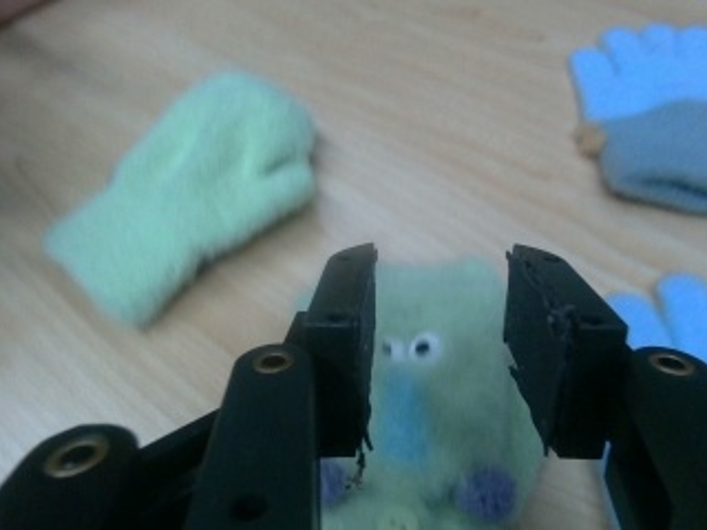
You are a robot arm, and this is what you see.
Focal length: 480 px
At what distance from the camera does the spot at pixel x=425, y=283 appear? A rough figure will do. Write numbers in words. eighteen centimetres
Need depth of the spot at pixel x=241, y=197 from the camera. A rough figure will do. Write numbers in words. nineteen centimetres
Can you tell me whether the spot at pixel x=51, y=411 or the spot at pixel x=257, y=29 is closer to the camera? the spot at pixel x=51, y=411
